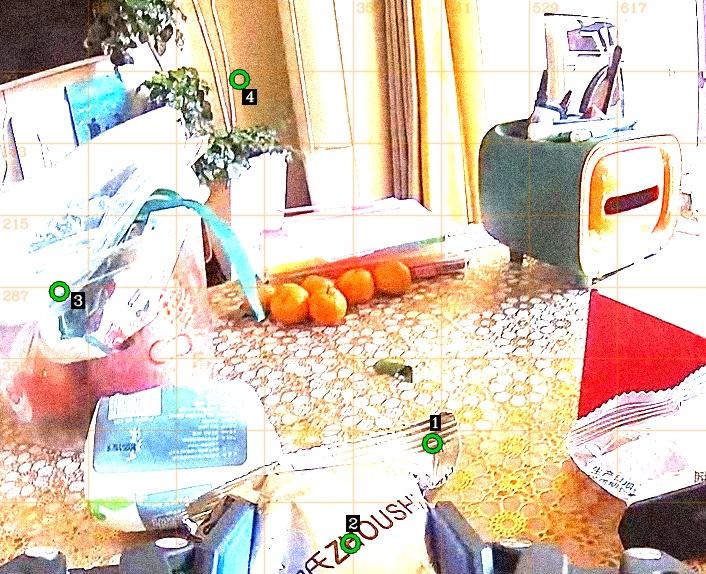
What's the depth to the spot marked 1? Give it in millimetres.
175

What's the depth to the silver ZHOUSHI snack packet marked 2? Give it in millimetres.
133

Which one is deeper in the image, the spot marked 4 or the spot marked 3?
spot marked 4

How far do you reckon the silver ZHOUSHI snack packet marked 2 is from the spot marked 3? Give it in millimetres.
331

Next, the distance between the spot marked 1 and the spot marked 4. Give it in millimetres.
1826

